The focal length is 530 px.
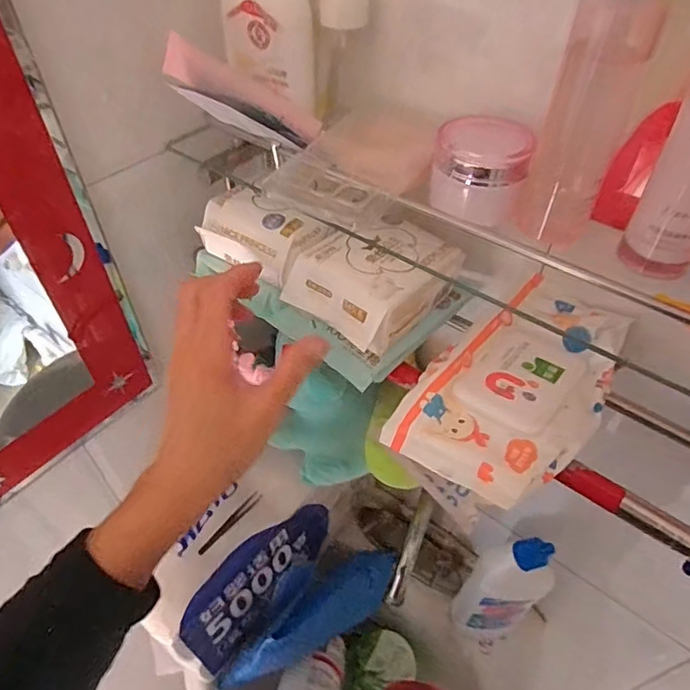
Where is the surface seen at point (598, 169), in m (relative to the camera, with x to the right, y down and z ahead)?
(0.154, -0.106, 0.323)

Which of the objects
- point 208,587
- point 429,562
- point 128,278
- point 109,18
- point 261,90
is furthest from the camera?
point 429,562

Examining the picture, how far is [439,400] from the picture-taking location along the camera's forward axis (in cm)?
35.9

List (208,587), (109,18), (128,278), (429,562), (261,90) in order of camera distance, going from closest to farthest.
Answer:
1. (109,18)
2. (261,90)
3. (128,278)
4. (208,587)
5. (429,562)

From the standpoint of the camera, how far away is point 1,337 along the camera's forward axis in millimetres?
1667

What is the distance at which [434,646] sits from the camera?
29.19 inches

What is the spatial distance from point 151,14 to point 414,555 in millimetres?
539

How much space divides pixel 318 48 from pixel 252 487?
1.513 ft

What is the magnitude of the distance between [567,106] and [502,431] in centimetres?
19.8

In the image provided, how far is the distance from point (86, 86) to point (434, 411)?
33.2cm

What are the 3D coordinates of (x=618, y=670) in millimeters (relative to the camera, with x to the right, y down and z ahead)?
(445, 528, 867)

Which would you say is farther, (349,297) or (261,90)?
(261,90)

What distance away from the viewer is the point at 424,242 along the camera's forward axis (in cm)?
41.3

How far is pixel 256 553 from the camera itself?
1.996ft

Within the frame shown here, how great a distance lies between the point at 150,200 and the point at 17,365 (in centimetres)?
151.9

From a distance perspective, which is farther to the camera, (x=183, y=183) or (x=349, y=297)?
(x=183, y=183)

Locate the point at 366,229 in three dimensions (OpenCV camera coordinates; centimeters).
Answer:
(1.7, -9.0, 41.6)

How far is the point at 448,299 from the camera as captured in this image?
44.4 cm

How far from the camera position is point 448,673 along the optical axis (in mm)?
713

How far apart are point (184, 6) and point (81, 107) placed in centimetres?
11.4

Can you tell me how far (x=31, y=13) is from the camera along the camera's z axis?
1.079 ft

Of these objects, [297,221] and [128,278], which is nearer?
[297,221]

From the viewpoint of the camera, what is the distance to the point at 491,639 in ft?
2.360
